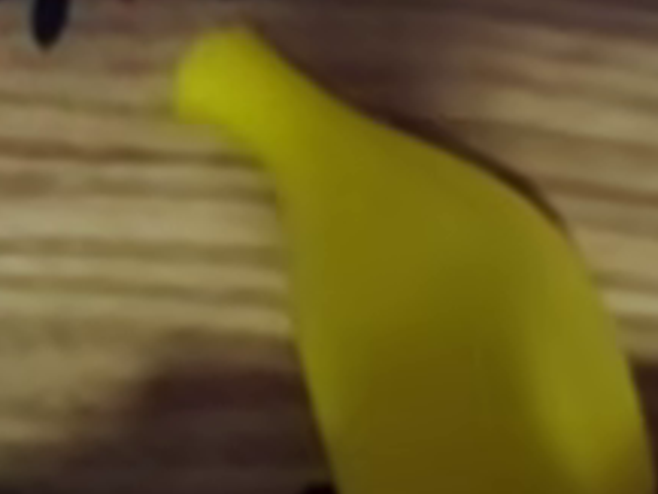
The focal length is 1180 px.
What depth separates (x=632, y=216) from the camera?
0.129 metres

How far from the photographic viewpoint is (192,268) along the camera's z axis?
0.141m

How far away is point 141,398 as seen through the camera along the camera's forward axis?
0.144m

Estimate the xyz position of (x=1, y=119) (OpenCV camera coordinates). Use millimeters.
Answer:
(-41, -16, 142)

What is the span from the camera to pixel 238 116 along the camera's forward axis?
13.2 centimetres

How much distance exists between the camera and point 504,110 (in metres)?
0.130

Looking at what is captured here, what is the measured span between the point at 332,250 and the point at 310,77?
2.2 cm

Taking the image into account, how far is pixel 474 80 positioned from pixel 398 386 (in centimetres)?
3.6

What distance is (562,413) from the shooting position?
0.115 meters

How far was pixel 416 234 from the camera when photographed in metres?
0.121

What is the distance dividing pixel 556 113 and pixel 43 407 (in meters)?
0.073

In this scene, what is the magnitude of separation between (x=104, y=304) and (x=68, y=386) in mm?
12

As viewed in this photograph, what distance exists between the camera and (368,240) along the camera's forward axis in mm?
122

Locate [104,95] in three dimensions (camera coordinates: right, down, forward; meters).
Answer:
(-0.027, -0.018, 0.139)

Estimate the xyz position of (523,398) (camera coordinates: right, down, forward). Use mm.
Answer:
(19, 15, 115)

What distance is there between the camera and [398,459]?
117 mm

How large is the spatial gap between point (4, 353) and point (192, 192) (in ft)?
0.108
